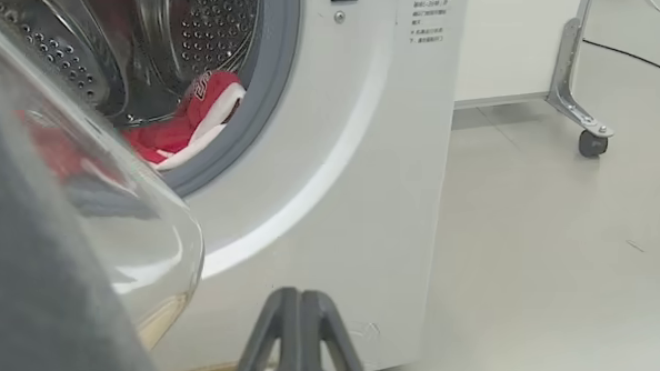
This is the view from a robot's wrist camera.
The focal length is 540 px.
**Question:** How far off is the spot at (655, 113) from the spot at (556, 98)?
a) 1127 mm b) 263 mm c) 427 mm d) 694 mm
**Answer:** b)

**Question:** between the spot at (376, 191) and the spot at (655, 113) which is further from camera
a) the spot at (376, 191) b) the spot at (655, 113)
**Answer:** b)

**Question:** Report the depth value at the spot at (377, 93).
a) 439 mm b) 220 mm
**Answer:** a)

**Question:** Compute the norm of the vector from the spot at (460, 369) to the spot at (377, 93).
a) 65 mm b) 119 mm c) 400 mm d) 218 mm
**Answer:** c)

